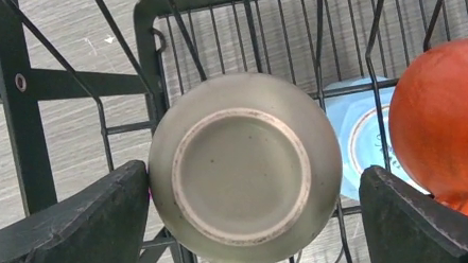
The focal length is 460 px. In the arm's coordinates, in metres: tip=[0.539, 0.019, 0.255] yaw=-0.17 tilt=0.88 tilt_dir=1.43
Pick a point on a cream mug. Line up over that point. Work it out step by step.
Cream mug: at (243, 153)
Spot straight below the gripper: (252, 171)
Gap right in the image ≈ -0.002 m
Gap up in the image ≈ 0.008 m
Image right, in the arm's axes = (cos(yaw), sin(yaw)) = (cos(-0.17), sin(-0.17)) = (0.986, -0.169)
Image up, in the arm's axes = (-sin(yaw), cos(yaw)) = (0.169, 0.986)
Move = gap right × image right + gap up × image up = -0.002 × (0.986, -0.169) + 0.008 × (0.169, 0.986) = (-0.001, 0.008) m
Target = tip + move = (0.539, 0.019) + (-0.001, 0.008) = (0.538, 0.027) m
Length of the move = √((-0.001)² + 0.008²) = 0.008 m
Lined up before the move (within 0.02 m)? 0.008 < 0.02, so yes
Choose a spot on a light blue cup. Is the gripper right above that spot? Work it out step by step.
Light blue cup: at (352, 107)
Spot straight below the gripper: (252, 171)
Gap right in the image ≈ 0.050 m
Gap up in the image ≈ 0.024 m
Image right, in the arm's axes = (cos(yaw), sin(yaw)) = (cos(-0.17), sin(-0.17)) = (0.986, -0.169)
Image up, in the arm's axes = (-sin(yaw), cos(yaw)) = (0.169, 0.986)
Move = gap right × image right + gap up × image up = 0.050 × (0.986, -0.169) + 0.024 × (0.169, 0.986) = (0.053, 0.015) m
Target = tip + move = (0.539, 0.019) + (0.053, 0.015) = (0.592, 0.034) m
Length of the move = √(0.053² + 0.015²) = 0.055 m
Lined up (within 0.02 m)? 0.055 ≥ 0.02, so no
